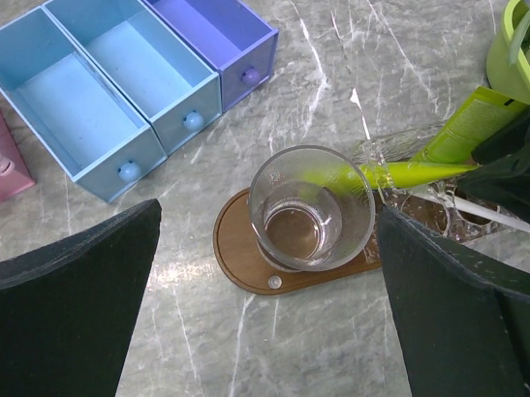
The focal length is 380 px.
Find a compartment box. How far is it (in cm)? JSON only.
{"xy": [100, 139], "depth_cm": 38.1}
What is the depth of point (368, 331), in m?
0.348
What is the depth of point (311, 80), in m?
0.438
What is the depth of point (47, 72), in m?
0.400
